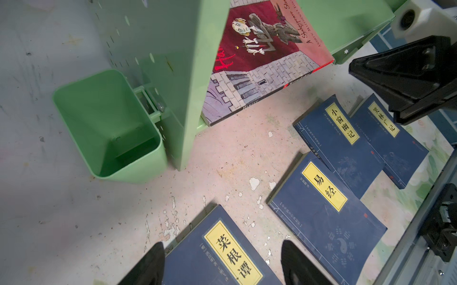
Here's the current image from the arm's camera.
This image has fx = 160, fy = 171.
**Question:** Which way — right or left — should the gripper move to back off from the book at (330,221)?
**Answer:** Left

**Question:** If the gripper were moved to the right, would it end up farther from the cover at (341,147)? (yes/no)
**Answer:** No

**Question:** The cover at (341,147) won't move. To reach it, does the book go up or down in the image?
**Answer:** Up

